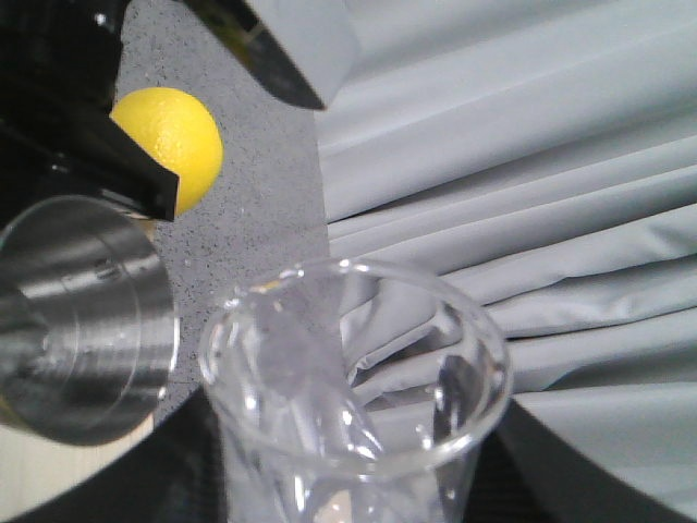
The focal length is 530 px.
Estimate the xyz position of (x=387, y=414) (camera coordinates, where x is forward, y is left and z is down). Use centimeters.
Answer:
(11.2, -0.7, 3.5)

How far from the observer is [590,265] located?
52.0 centimetres

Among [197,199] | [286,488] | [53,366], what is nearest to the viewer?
[286,488]

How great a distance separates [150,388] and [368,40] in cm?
66.9

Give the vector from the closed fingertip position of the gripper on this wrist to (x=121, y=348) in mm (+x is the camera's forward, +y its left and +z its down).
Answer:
(6, 54, -9)

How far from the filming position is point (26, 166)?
125mm

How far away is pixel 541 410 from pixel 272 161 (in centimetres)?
36.3

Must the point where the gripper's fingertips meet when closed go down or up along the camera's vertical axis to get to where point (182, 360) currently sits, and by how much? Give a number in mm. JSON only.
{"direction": "down", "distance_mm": 41}

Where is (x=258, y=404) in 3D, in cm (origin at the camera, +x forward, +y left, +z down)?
(9.2, 1.6, 2.7)

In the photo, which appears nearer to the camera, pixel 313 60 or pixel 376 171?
pixel 313 60

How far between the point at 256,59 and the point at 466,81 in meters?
0.589

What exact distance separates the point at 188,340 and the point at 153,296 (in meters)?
0.250

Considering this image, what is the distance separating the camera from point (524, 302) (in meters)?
0.532

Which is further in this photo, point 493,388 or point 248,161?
point 248,161

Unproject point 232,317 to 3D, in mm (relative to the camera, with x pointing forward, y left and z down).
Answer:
(102, 23, 13)

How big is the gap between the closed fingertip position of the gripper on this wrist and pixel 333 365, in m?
0.010

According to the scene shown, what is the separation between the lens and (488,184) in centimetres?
62.6

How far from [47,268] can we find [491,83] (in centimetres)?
62.5

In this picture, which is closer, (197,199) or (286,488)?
(286,488)

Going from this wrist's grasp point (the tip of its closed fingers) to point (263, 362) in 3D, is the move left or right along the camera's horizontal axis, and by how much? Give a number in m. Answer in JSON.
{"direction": "left", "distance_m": 0.018}

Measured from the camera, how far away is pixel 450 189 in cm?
63.9

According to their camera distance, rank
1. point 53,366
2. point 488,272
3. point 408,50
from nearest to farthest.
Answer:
point 53,366
point 488,272
point 408,50

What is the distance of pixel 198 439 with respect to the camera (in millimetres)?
80

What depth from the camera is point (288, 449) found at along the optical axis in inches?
2.86

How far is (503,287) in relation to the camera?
1.772ft

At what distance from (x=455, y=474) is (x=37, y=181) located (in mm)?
113

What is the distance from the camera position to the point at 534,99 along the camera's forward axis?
23.49 inches
